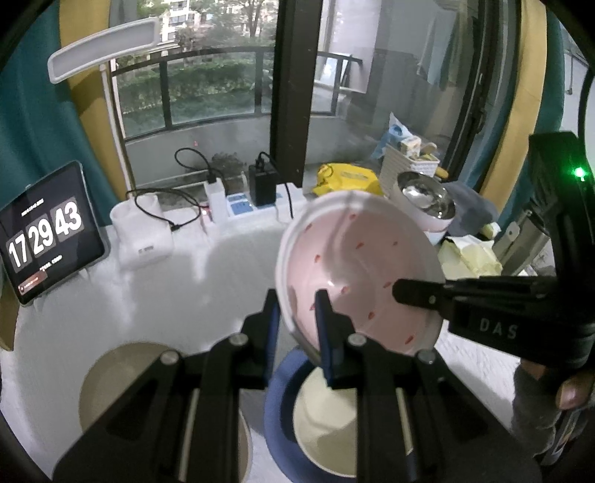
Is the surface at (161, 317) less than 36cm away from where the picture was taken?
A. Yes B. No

A. Yes

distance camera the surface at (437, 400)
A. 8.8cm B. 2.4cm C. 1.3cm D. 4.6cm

D. 4.6cm

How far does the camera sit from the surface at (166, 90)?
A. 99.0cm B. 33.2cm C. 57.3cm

B. 33.2cm

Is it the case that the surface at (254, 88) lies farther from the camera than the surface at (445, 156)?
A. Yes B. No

B. No

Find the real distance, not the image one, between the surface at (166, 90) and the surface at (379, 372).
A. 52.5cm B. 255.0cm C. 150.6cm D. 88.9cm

A. 52.5cm

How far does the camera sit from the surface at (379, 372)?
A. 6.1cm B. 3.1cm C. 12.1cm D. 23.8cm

A. 6.1cm

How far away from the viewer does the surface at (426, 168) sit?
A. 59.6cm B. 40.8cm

B. 40.8cm

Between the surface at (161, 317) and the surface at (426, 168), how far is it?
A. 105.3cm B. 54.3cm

B. 54.3cm

